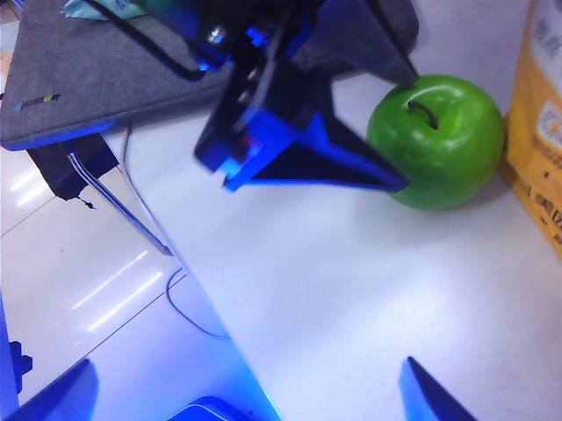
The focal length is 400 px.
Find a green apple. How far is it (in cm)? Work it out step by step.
Position in the image: (437, 127)
Edges: (415, 83), (466, 199)
Size in pixels = √((466 - 415)² + (199 - 83)²) = 127 px
True size ≈ 7.5 cm
Distance = focal length · true size / size in pixels = 400 · 7.5 / 127 = 23.6 cm
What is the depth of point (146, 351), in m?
1.077
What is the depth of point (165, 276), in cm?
116.7
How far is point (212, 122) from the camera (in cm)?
13.8
